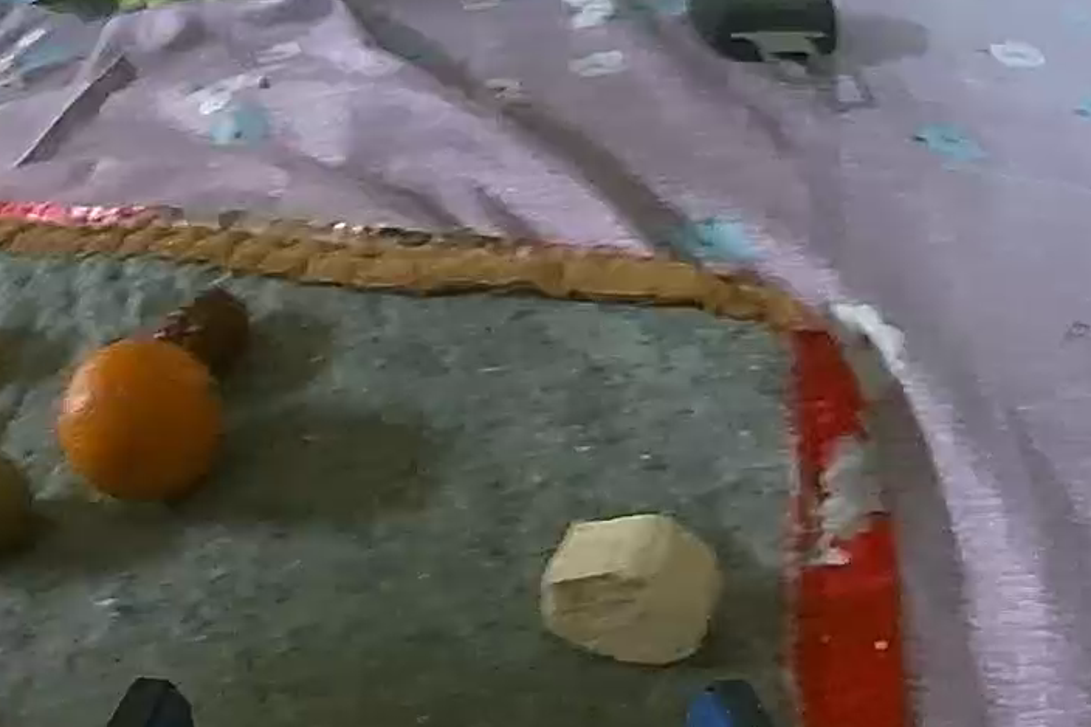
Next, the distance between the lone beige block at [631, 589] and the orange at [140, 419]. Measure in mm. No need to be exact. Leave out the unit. 99
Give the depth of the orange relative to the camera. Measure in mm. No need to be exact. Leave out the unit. 182
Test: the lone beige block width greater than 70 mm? nope
